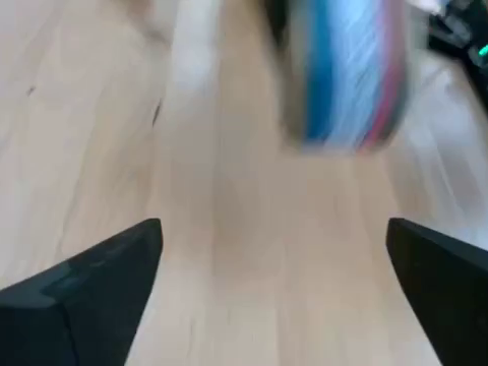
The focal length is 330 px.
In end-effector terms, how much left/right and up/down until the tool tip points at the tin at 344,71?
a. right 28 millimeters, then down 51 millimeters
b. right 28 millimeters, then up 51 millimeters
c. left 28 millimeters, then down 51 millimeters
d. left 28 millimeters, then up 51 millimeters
b
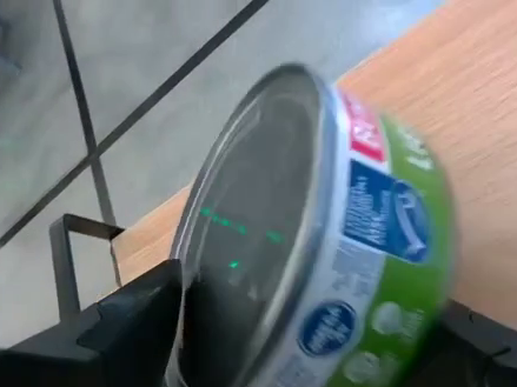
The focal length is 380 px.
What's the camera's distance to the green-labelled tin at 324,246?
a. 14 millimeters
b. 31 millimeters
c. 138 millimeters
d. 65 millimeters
d
